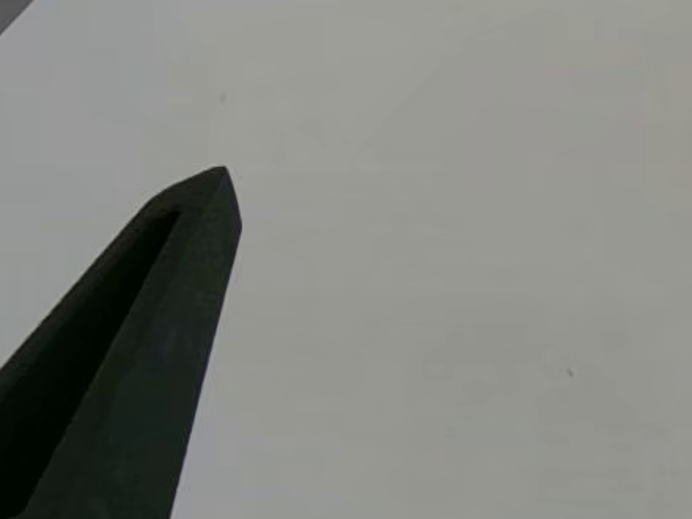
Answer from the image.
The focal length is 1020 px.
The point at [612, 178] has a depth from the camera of 47.2 cm.
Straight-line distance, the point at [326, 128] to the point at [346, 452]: 20.6 cm.
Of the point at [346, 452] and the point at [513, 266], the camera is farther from the point at [513, 266].
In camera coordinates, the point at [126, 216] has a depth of 47.2 cm.
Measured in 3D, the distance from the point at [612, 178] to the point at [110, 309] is 40.0 cm.
